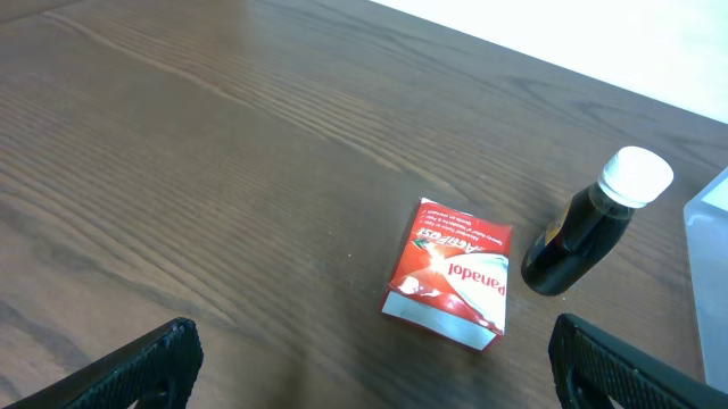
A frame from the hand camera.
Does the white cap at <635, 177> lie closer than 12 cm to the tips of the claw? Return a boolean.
False
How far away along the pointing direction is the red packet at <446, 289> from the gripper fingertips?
It's 10.5 cm.
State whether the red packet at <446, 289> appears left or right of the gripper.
Looks like right.
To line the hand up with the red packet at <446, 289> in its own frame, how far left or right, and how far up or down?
You'd move 4.8 cm right and 7.0 cm down.
